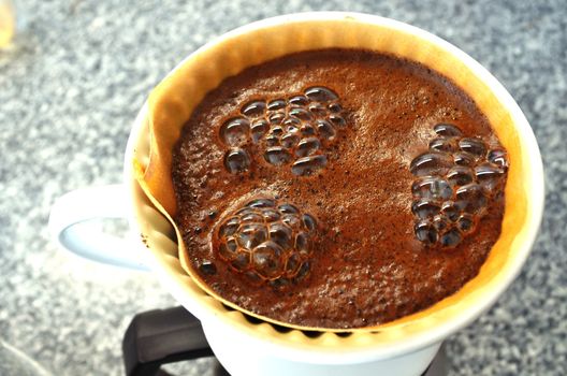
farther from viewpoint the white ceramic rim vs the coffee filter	The coffee filter.
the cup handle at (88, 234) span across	3.6cm.
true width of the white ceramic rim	10.7cm.
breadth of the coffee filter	12.4cm.
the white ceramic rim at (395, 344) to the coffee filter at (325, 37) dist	11.3cm.
